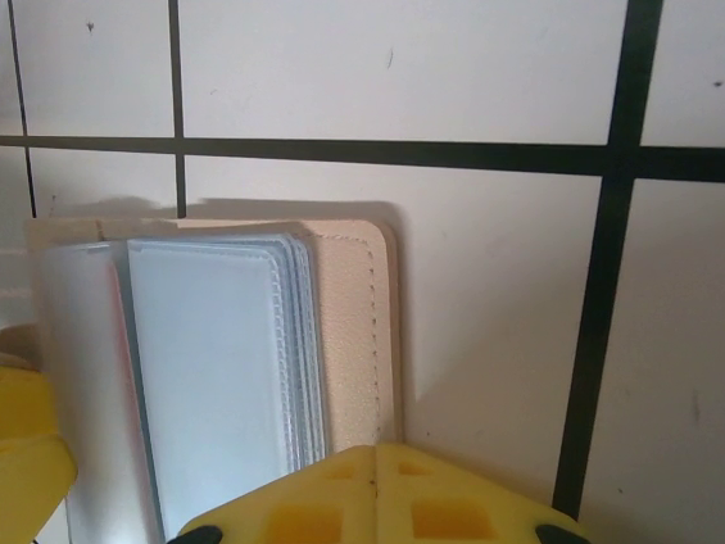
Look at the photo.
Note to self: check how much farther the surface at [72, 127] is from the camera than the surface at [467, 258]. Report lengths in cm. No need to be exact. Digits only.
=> 8
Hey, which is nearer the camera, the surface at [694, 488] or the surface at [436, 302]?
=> surface at [694, 488]
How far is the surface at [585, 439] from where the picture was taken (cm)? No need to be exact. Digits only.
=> 7
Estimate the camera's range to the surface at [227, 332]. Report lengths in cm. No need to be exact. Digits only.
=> 11
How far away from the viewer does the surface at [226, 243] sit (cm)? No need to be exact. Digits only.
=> 10
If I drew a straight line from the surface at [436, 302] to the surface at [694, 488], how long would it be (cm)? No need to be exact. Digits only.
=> 4
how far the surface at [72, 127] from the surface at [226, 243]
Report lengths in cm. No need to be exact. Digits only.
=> 9
